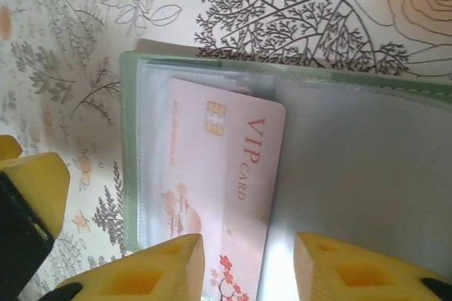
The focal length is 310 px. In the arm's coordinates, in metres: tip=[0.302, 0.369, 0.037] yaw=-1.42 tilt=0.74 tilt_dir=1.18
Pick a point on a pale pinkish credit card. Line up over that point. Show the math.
Pale pinkish credit card: pixel (223, 142)
Spot straight below the gripper: (278, 229)
Error right in the image ≈ -0.021 m
Error up in the image ≈ 0.029 m
Image right, in the arm's axes = (cos(yaw), sin(yaw)) = (cos(-1.42), sin(-1.42)) = (0.150, -0.989)
Image up, in the arm's axes = (-sin(yaw), cos(yaw)) = (0.989, 0.150)
Move = error right × image right + error up × image up = -0.021 × (0.150, -0.989) + 0.029 × (0.989, 0.150) = (0.026, 0.025) m
Goal = tip + move = (0.302, 0.369) + (0.026, 0.025) = (0.328, 0.394) m
Distance to move = √(0.026² + 0.025²) = 0.036 m
Lined up before moving (within 0.02 m)? 0.036 ≥ 0.02, so no
